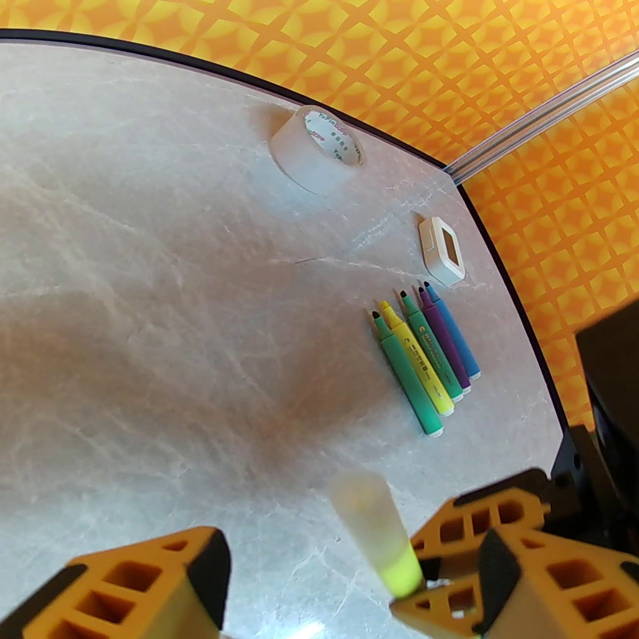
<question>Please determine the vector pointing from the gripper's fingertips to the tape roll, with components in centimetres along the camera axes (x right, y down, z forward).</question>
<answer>(-2.2, -21.4, 25.6)</answer>
